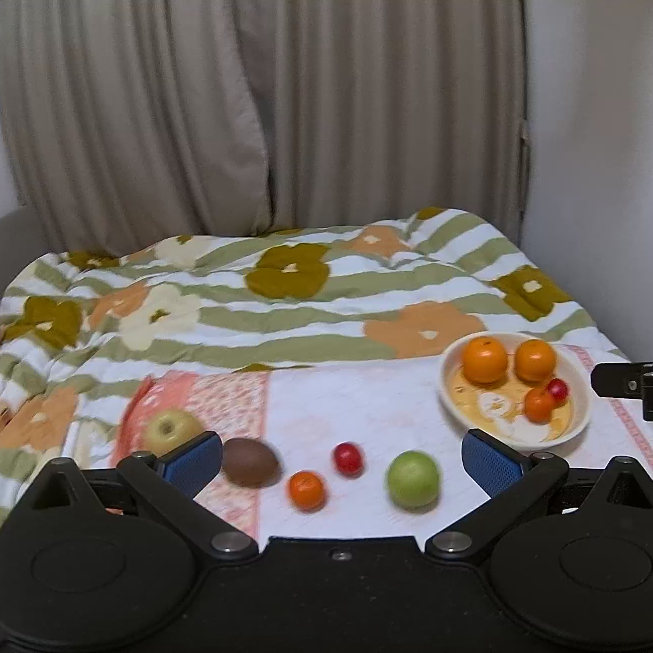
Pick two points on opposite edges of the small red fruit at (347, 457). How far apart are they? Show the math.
Real span ≈ 3.4 cm
Opposite edges: (347, 442), (347, 476)
Span in pixels = 476 − 442 = 34 px
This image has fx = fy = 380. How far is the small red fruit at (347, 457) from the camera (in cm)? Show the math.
Distance from the camera = focal length × real span ÷ span in pixels = 380 × 3.4 ÷ 34 = 38.0 cm
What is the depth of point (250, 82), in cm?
103.3
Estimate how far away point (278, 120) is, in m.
1.110
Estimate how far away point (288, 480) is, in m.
0.363
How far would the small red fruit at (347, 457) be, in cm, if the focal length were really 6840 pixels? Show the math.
Distance from the camera = focal length × real span ÷ span in pixels = 6840 × 3.4 ÷ 34 = 684.0 cm
